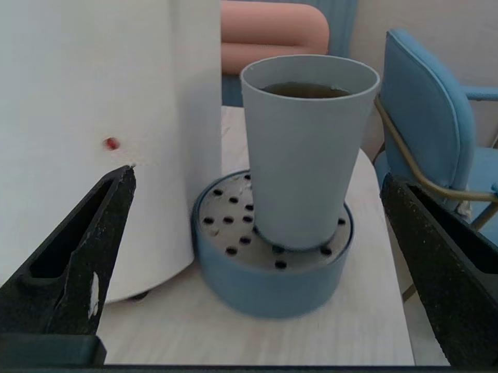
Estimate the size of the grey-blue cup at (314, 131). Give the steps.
Actual size ≈ 13.4 cm
Endpoints: (307, 55), (326, 242)
Size in pixels = sqrt((326 - 307)^2 + (242 - 55)^2) = 188 px
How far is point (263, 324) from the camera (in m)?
0.256
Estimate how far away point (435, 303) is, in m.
0.095
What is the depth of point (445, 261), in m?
0.091
